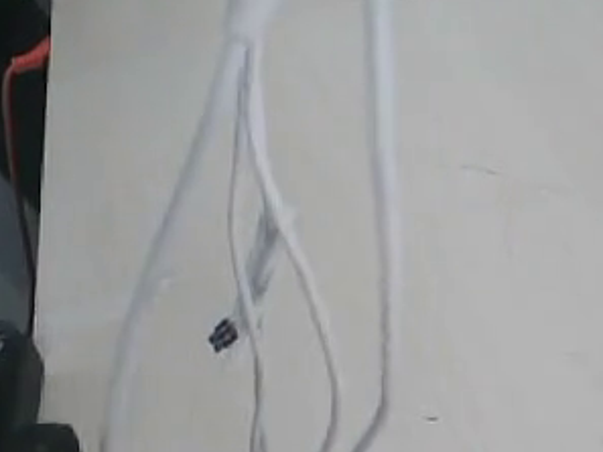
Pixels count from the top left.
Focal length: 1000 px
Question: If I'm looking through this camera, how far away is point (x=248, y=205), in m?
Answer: Estimated at 0.615 metres.

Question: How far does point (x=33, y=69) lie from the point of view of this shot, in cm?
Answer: I'd say 97.3 centimetres.

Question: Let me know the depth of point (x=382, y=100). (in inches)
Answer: It's about 26.2 inches away.

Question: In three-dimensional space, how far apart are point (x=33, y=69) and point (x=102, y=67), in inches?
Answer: About 7.5 inches, straight-line.

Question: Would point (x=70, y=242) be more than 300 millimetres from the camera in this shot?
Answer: Yes

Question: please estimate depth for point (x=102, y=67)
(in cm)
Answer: 81.0 centimetres, roughly.

